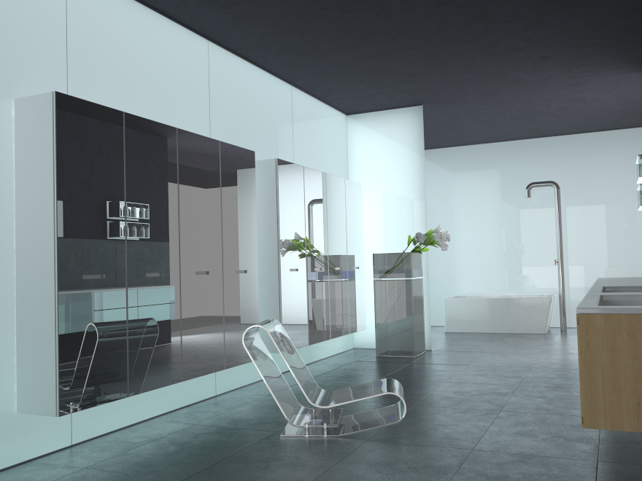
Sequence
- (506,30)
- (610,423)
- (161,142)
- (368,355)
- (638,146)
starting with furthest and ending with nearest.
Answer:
(638,146), (368,355), (506,30), (161,142), (610,423)

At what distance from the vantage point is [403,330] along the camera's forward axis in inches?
363

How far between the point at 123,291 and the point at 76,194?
0.85 m

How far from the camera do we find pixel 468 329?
12.3 m

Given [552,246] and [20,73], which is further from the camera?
[552,246]

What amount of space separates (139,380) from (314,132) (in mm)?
5219

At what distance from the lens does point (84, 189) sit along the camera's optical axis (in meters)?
4.61

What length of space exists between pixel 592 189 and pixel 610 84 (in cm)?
369

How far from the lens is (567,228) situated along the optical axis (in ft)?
41.7

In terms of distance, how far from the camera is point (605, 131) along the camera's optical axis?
1248cm

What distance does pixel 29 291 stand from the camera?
445 centimetres

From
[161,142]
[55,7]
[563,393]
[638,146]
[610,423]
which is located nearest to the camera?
[610,423]

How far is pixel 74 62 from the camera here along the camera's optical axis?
16.8ft

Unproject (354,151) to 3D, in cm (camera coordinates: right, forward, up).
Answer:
(55, 1045, 144)

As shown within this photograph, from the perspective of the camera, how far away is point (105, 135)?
4823mm

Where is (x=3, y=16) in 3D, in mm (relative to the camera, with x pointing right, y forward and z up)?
(-2234, 4505, 1577)

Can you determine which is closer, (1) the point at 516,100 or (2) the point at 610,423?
(2) the point at 610,423

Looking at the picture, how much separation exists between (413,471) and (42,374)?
2.55 metres

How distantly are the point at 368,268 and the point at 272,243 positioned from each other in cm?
324

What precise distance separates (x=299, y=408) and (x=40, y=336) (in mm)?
2209

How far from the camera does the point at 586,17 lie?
21.9ft

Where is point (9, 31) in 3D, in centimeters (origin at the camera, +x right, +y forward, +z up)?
(-221, 455, 148)

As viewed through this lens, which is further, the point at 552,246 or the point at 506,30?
the point at 552,246
